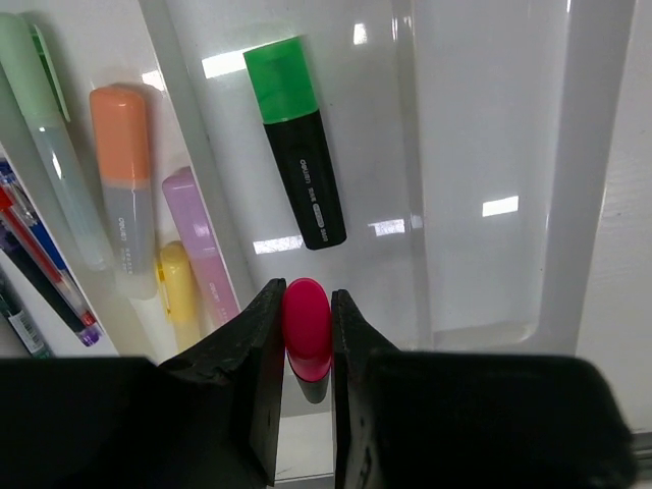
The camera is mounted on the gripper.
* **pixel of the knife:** no knife in this image
* **the point at [429, 228] observed depth:** 9.2 in
* **green-capped black highlighter in view:** YES
* **the point at [369, 194] camera range:** 8.7 in
* **range to the white tray seen at [586, 153]:** 8.4 in
* **pink-capped highlighter pixel:** [307, 334]
